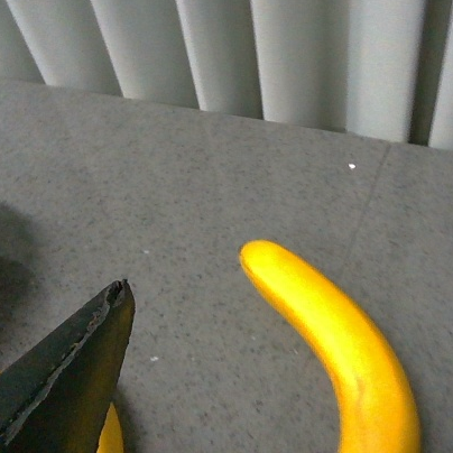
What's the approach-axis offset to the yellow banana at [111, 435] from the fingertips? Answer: roughly 0.066 m
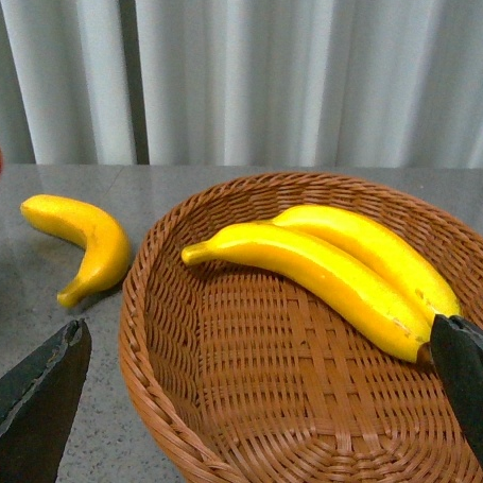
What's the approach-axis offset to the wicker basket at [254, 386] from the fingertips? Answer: roughly 0.110 m
